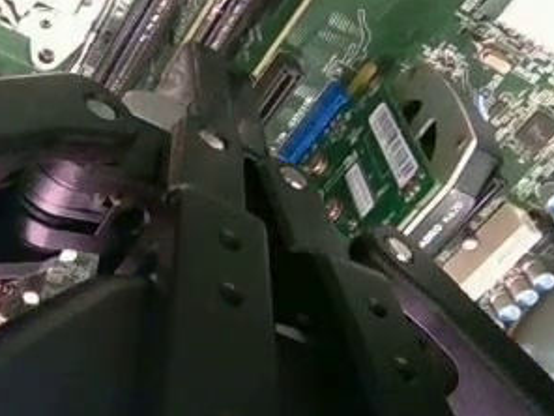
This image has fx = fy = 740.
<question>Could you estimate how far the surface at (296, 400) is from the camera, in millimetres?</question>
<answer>Approximately 90 mm</answer>
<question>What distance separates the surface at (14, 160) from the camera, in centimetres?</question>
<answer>Approximately 9.7 cm</answer>
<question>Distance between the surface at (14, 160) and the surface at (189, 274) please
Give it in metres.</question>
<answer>Approximately 0.031 m</answer>
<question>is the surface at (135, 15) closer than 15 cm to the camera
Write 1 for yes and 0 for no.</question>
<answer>0</answer>
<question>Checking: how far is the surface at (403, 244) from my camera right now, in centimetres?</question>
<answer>Approximately 13.5 cm</answer>
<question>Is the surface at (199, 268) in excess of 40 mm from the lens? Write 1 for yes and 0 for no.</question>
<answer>1</answer>
